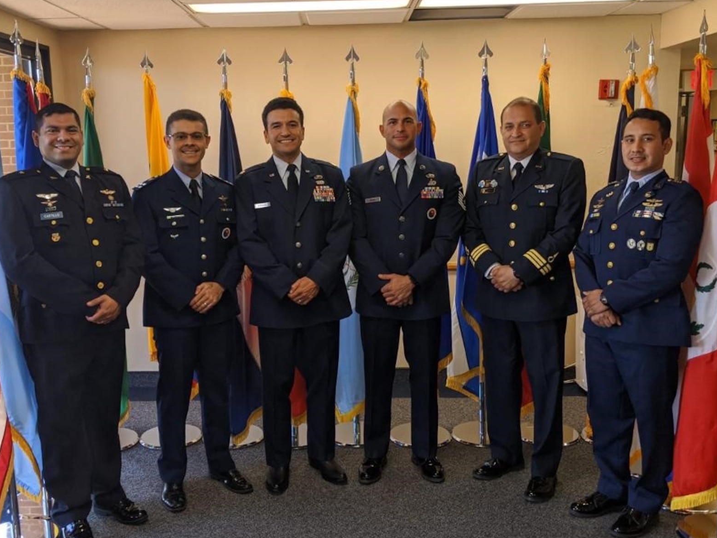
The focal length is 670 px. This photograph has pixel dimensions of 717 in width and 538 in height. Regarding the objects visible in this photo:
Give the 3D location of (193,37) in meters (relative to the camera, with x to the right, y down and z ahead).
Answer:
(-1.17, -1.64, 4.66)

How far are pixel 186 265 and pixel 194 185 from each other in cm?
36

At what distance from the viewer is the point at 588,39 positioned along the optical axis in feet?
15.5

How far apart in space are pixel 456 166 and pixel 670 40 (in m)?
1.64

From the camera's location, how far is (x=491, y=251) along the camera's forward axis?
3.02 meters

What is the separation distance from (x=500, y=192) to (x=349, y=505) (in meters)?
1.56

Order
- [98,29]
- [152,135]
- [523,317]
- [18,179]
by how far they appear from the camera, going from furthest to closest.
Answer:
[98,29]
[152,135]
[523,317]
[18,179]

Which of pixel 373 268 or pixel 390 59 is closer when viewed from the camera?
pixel 373 268

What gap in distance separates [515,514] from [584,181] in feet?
4.86

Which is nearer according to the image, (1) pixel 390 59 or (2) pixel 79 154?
(2) pixel 79 154

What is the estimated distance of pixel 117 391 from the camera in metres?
2.77

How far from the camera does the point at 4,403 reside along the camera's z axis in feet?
8.07

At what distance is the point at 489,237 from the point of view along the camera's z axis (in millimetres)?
3067

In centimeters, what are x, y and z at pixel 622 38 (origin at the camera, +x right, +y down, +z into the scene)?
(184, -160, 471)

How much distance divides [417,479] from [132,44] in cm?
351

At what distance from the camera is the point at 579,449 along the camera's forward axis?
11.9ft

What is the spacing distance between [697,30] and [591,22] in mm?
684

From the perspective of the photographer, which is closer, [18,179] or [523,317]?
[18,179]

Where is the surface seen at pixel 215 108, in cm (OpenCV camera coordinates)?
(-104, -116, 476)

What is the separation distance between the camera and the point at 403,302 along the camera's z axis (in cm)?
301

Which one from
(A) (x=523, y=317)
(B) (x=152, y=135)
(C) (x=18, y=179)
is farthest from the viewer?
(B) (x=152, y=135)

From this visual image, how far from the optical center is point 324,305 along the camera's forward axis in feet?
9.85

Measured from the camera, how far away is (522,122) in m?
2.93
